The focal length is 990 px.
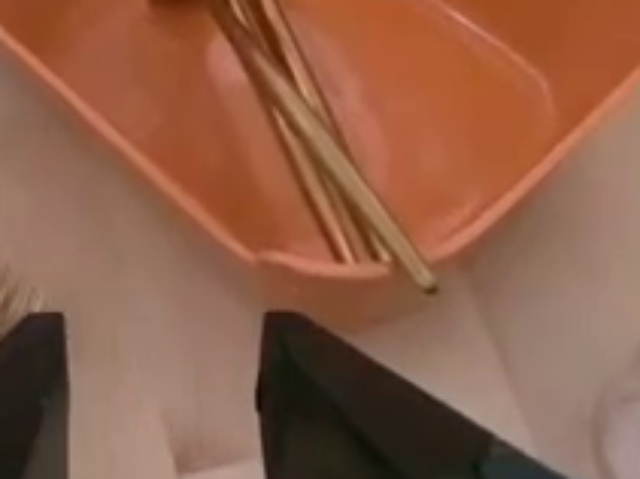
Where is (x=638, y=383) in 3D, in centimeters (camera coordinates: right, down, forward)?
(8.2, 3.8, 29.5)

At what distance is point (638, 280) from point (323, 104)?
0.102 m

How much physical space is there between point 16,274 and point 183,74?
3.42 inches

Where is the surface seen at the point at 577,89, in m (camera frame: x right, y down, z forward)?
(0.071, -0.044, 0.311)

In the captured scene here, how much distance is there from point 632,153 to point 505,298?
6.4cm

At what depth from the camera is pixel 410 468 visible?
0.074m

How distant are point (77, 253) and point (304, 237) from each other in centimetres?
6.9

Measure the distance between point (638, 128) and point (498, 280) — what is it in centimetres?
6.9

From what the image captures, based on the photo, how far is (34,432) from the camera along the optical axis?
7.3 cm

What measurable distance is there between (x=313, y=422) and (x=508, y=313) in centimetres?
21.9

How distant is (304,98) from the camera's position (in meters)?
0.314

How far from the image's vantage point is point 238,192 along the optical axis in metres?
0.306

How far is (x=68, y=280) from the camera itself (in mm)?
291

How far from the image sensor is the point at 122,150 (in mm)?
258

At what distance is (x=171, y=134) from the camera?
1.028ft

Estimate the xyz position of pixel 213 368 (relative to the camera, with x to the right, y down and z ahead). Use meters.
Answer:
(-0.031, 0.037, 0.285)

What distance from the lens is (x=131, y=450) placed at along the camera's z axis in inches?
10.73

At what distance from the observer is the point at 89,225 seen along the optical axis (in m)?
0.300
